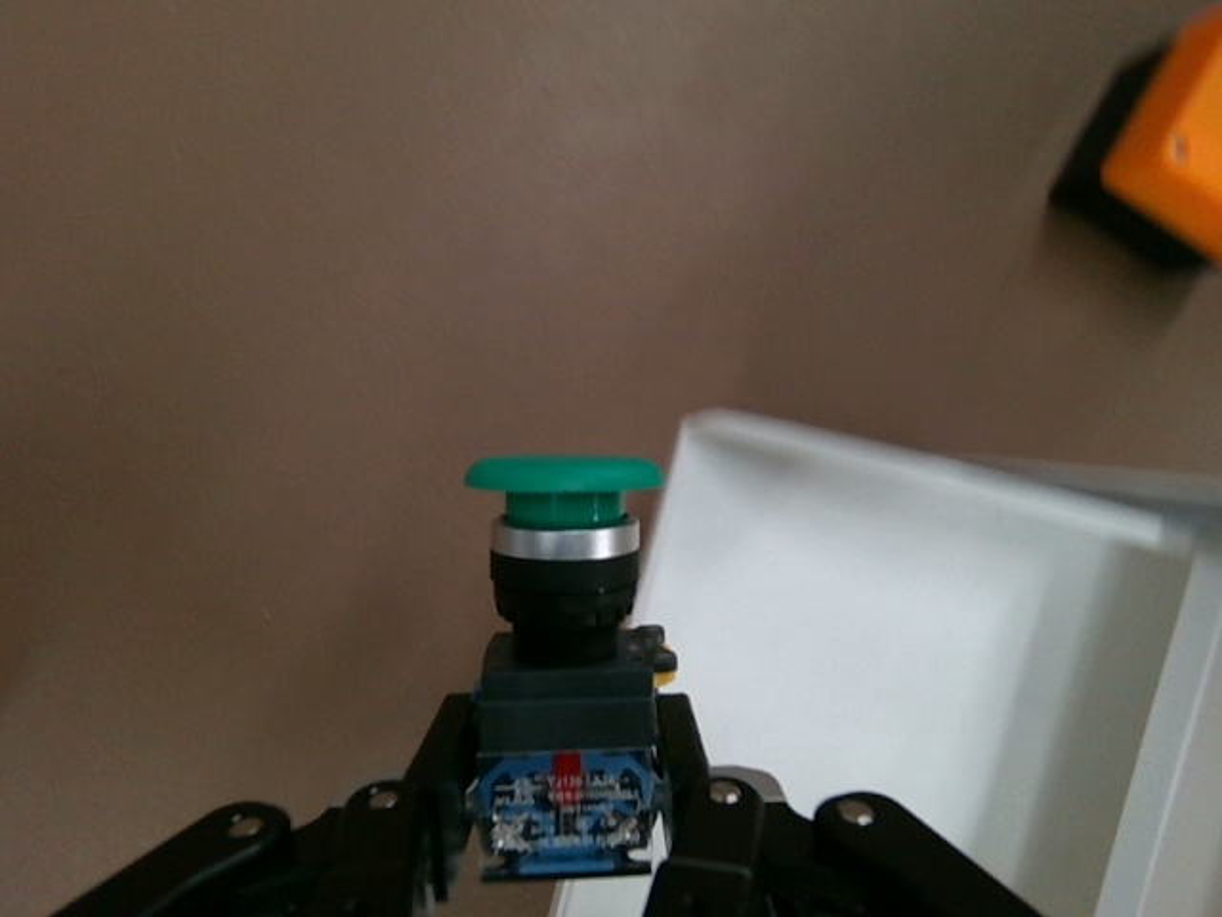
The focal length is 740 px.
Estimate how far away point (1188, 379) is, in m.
0.36
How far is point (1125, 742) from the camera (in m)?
0.28
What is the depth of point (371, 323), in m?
0.31
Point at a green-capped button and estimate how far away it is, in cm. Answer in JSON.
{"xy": [554, 491], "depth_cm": 13.5}
